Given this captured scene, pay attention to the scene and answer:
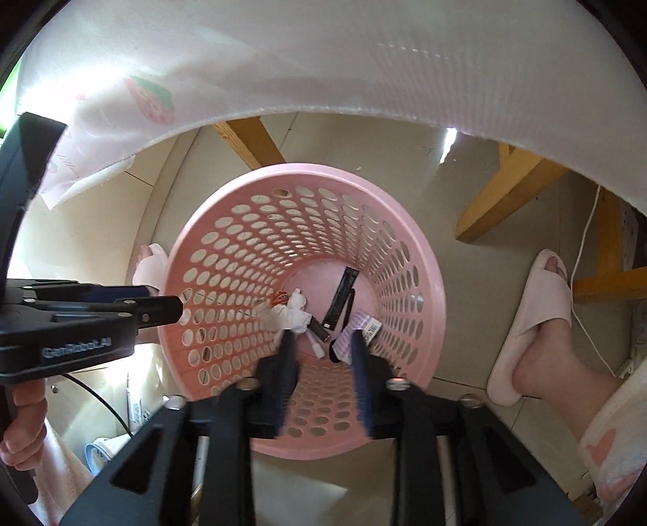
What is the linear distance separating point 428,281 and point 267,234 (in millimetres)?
192

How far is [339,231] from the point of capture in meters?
0.28

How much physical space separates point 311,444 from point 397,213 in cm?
19.2

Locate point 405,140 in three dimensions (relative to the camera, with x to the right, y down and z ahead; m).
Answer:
(0.157, -0.251, 0.405)

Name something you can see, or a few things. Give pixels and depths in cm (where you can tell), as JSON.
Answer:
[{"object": "white cable", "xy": [571, 283]}, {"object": "basket", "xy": [433, 291], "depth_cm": 16.1}, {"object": "tissue", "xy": [297, 310], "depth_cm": 38.8}]

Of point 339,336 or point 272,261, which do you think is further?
point 339,336

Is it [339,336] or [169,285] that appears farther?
[339,336]

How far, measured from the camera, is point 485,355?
1.094ft

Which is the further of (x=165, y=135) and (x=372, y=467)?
(x=372, y=467)

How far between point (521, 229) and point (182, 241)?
0.51 meters

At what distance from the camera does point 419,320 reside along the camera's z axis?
0.610 ft

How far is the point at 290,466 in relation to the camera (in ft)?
1.22

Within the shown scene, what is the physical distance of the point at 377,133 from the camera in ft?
1.37

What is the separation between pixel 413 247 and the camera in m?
0.17

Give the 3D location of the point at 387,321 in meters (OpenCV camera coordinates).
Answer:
(0.082, 0.061, 0.304)

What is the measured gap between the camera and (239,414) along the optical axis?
6.3 centimetres

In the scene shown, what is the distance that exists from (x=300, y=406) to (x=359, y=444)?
10.2 centimetres

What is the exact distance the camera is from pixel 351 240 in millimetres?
290
